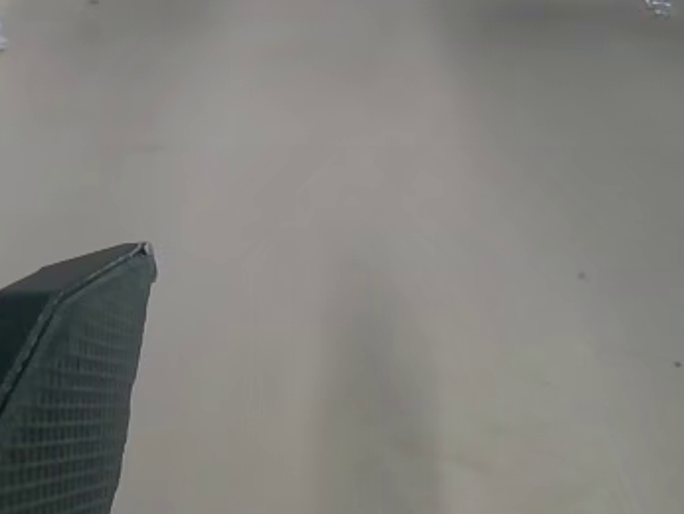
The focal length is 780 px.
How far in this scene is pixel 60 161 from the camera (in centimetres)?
25.4

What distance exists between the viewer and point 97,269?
0.277ft

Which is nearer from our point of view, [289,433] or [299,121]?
[289,433]

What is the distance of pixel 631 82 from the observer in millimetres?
278

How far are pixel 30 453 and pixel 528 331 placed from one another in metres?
0.15

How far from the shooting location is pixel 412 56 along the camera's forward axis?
0.968ft

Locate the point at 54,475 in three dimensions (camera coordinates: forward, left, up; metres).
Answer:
(0.070, 0.026, -0.020)

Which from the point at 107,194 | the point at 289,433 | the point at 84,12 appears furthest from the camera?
the point at 84,12

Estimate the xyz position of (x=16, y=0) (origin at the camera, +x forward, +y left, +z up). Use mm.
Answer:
(343, 144, 114)

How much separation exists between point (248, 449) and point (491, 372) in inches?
2.38

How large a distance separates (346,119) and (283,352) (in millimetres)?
101

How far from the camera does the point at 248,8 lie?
32.9cm

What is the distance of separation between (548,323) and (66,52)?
218 mm

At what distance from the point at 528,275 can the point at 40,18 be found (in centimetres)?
24.0

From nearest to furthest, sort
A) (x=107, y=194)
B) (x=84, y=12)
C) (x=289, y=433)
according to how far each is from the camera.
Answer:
(x=289, y=433)
(x=107, y=194)
(x=84, y=12)

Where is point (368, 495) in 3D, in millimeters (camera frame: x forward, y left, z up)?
(165, -6, -50)

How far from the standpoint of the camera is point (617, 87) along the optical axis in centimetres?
27.5

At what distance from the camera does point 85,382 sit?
0.08 metres

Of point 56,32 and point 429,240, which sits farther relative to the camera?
point 56,32

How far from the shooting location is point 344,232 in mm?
224

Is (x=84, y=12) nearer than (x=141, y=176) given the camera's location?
No

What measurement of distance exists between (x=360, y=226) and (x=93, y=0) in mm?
192

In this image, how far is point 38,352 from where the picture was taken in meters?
0.07
